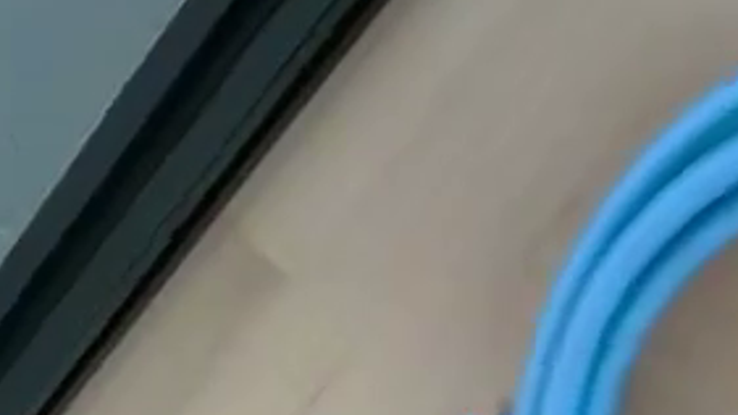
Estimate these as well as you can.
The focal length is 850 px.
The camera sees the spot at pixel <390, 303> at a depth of 17 centimetres.
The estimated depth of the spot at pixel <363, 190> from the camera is 17 centimetres.
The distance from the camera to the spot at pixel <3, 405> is 19 centimetres.
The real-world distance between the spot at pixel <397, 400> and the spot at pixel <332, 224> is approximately 4 centimetres.
